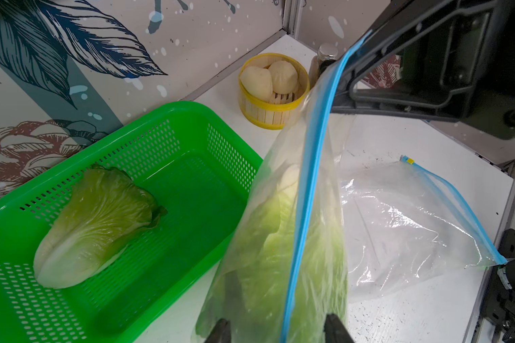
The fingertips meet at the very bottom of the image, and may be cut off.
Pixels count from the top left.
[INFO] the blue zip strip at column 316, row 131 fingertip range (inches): 3
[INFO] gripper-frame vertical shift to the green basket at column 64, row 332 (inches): down 8
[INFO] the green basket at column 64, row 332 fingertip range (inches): 15
